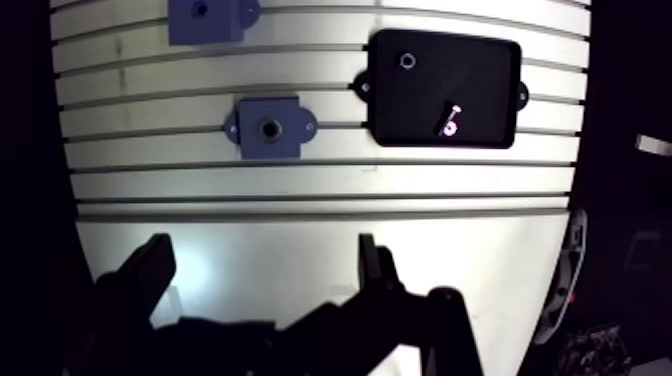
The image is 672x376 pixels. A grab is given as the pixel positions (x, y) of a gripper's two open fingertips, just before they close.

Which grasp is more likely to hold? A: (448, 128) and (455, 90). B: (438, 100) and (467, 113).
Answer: B

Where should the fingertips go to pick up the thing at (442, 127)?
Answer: [[432, 99], [470, 124]]

